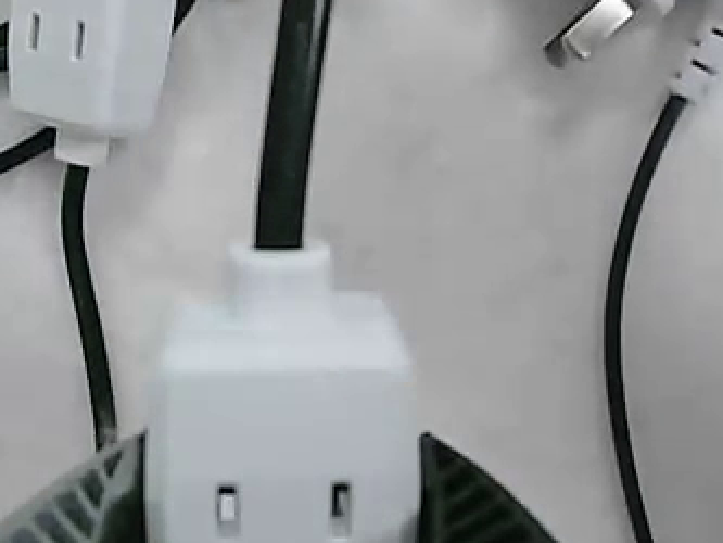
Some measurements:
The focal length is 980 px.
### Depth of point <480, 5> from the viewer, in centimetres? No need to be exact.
20 centimetres

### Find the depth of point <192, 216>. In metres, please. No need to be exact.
0.20 metres

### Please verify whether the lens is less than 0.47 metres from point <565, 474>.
Yes

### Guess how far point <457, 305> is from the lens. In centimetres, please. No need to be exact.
21 centimetres

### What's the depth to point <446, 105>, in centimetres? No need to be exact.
20 centimetres

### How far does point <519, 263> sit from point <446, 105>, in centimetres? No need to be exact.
4 centimetres

